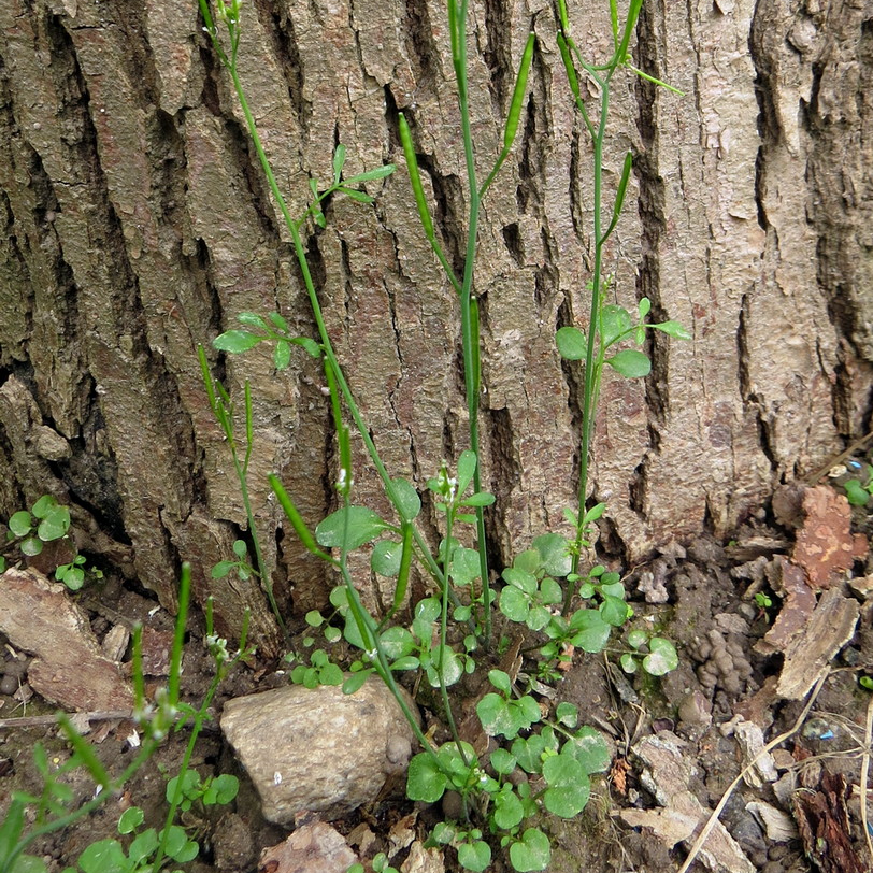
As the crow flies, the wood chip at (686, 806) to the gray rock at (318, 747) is 90 millimetres.
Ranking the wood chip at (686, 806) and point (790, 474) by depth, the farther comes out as point (790, 474).
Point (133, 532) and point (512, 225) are 133 millimetres apart.
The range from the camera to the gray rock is 263 millimetres.
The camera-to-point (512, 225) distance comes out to 271 millimetres.
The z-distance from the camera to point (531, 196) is 270 millimetres.
